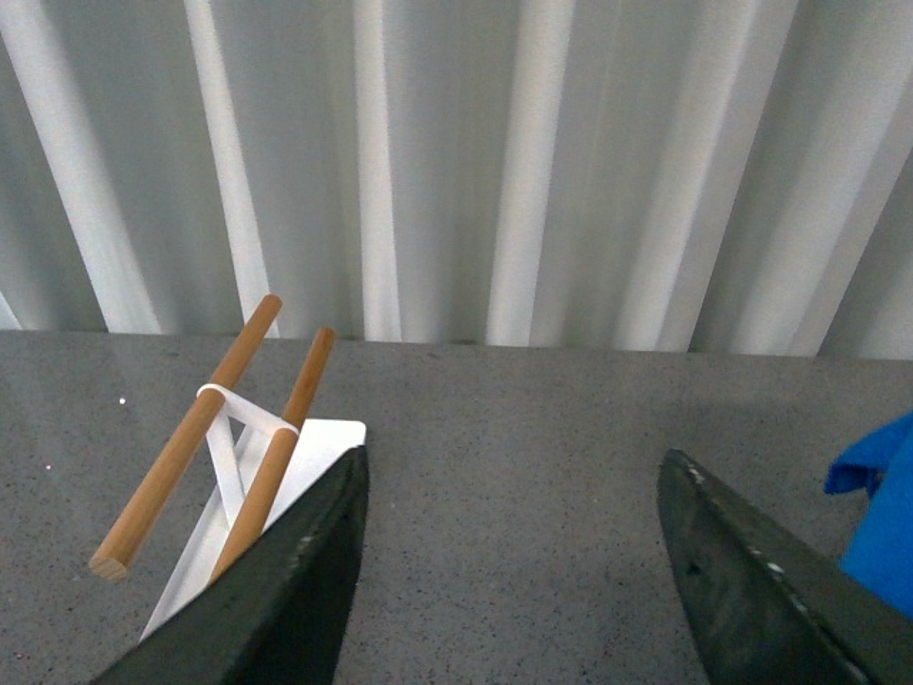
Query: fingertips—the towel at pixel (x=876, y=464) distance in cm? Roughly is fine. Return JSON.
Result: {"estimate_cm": 37}
